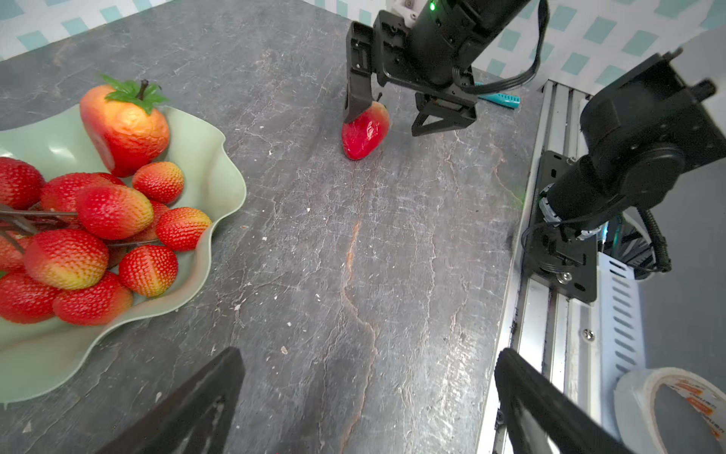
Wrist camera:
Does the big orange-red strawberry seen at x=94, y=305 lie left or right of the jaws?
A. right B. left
B.
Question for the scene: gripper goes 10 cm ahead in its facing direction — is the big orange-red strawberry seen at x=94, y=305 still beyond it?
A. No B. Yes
A.
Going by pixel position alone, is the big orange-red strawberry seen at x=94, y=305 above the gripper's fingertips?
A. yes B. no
A.
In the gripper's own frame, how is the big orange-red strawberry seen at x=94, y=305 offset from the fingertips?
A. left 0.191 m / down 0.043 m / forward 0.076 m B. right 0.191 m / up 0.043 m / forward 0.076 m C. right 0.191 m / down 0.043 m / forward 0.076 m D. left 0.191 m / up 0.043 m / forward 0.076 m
A.
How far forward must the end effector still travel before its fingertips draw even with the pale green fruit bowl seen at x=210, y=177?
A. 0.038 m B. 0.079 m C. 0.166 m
C.
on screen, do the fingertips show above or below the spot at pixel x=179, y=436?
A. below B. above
B.
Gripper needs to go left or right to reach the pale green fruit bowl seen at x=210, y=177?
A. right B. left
B.
